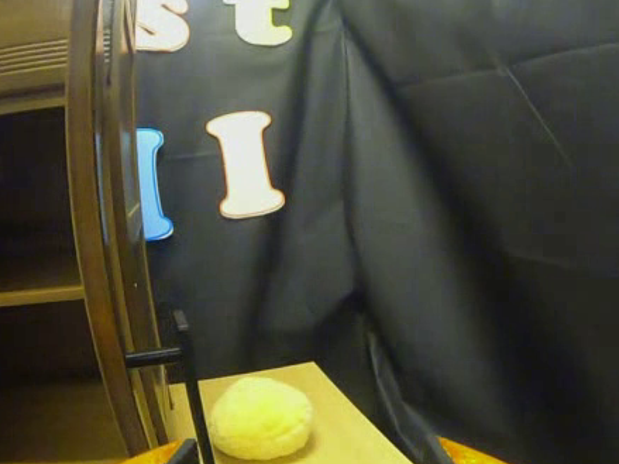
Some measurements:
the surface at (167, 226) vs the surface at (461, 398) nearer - the surface at (461, 398)
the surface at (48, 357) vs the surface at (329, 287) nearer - the surface at (48, 357)
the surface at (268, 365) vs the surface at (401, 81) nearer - the surface at (401, 81)
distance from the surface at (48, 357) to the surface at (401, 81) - 0.988 m
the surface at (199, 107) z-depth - 1.101 m
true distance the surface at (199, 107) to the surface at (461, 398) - 1.008 m
